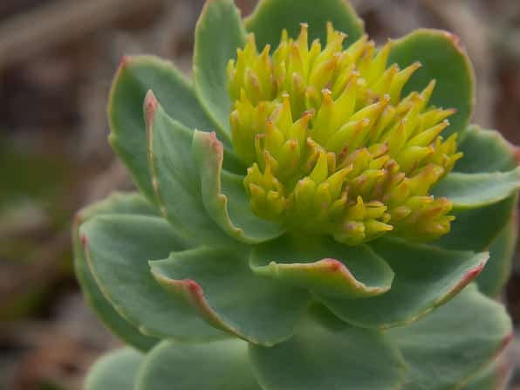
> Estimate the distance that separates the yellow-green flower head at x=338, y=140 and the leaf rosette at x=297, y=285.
1.9 centimetres
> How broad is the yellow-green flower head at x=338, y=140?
3.3 centimetres
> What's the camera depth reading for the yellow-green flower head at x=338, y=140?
17.7 centimetres
